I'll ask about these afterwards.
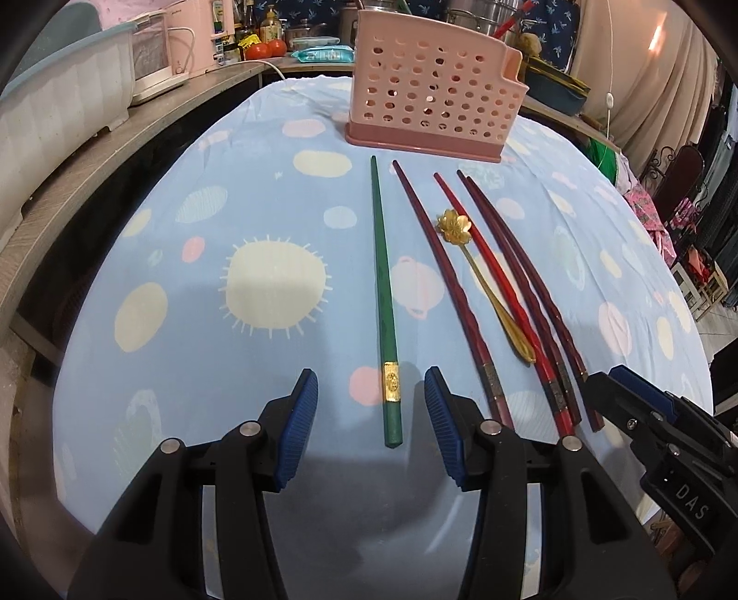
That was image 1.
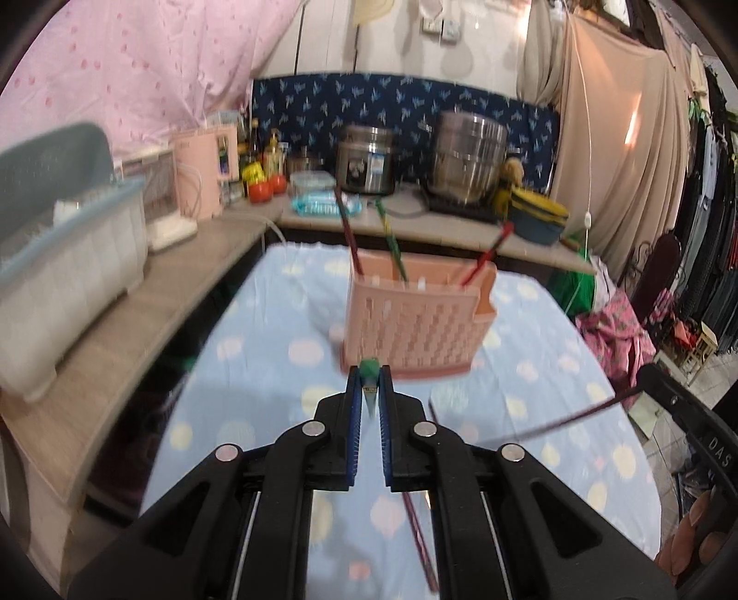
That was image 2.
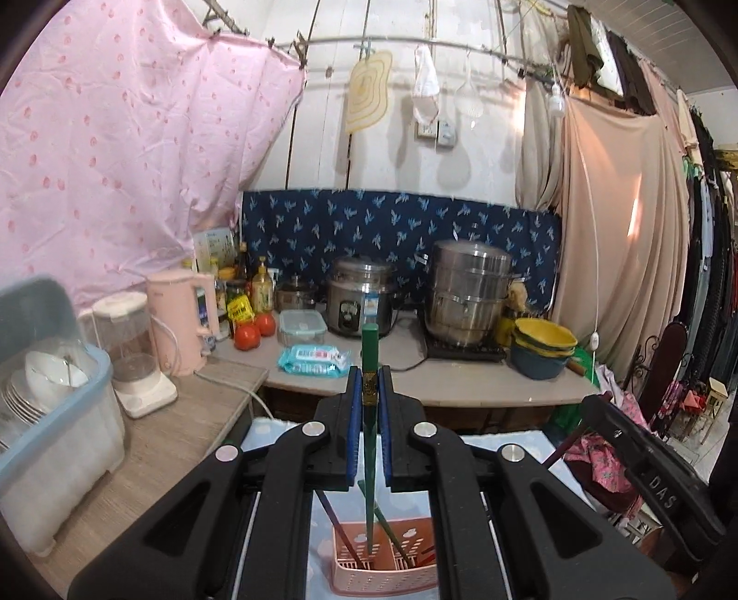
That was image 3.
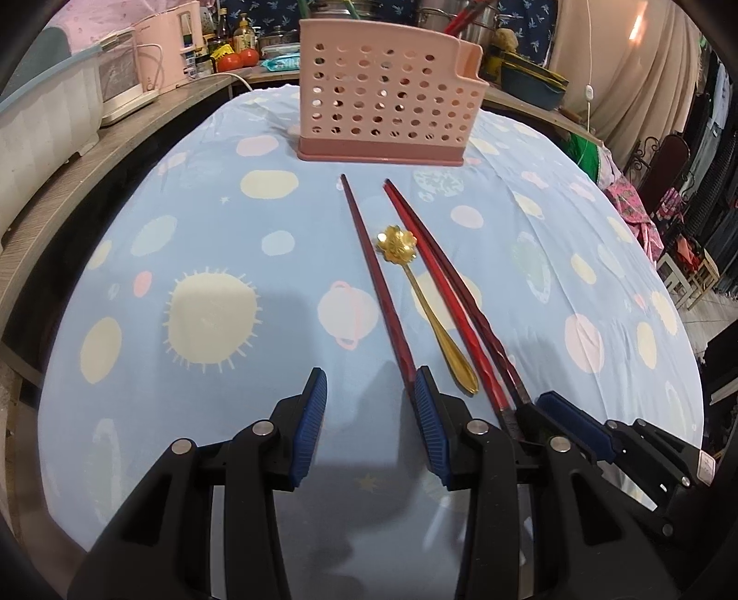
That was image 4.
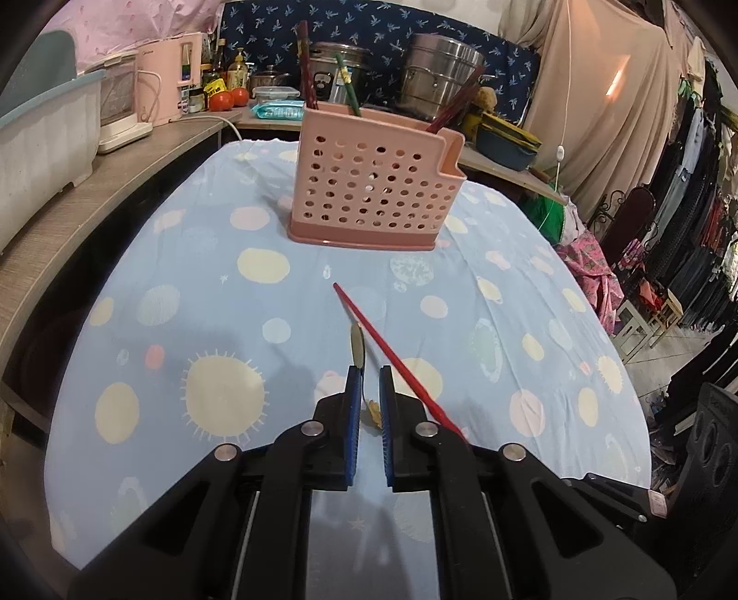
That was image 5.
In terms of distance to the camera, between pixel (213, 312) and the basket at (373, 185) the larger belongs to the basket at (373, 185).
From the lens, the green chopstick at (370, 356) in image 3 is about 0.116 m away.
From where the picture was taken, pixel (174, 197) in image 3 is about 0.703 m away.
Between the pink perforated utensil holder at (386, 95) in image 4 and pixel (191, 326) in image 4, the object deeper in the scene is the pink perforated utensil holder at (386, 95) in image 4.
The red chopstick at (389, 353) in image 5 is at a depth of 0.231 m.
